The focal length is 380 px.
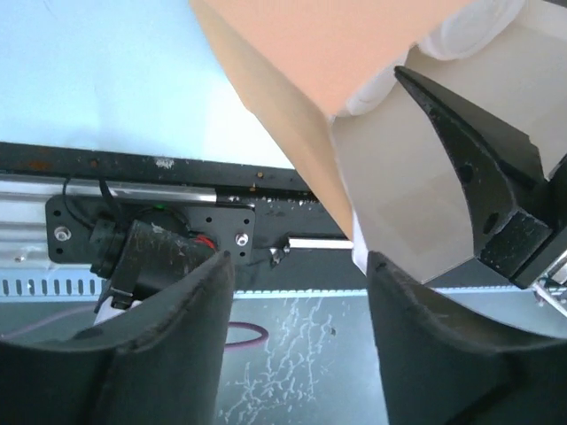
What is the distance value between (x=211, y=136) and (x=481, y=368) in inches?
14.09

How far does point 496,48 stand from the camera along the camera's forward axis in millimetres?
283

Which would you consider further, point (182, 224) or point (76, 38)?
point (182, 224)

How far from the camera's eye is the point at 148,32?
0.337m

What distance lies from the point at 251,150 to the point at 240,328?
0.226 m

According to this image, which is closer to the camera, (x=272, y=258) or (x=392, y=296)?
(x=392, y=296)

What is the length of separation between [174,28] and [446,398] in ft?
1.175

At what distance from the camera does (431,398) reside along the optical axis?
0.079 meters

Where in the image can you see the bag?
[299,53]

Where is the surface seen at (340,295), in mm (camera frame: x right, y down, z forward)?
(75, 109, 496)

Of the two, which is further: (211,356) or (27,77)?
(27,77)

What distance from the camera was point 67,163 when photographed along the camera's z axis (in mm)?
378

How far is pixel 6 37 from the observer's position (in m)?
0.318

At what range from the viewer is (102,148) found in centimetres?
36.6

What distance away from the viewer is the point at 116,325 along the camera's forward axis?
3.17 inches

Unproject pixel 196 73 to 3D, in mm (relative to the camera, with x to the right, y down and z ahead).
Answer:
(-81, -130, 359)

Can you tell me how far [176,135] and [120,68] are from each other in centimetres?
7.4

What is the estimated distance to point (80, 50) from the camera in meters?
0.331
